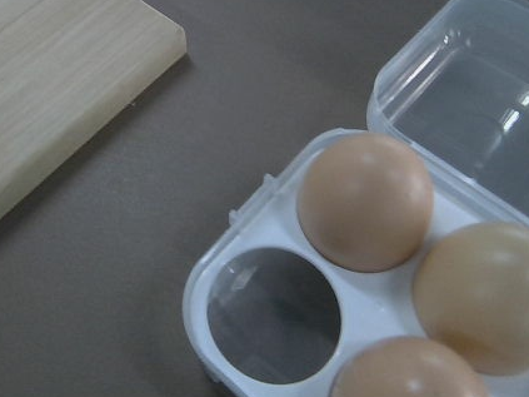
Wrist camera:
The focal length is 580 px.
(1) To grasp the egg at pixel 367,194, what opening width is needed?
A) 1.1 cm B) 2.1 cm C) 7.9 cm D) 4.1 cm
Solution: D) 4.1 cm
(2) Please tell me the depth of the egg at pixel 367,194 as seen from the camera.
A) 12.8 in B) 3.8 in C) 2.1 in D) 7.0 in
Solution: D) 7.0 in
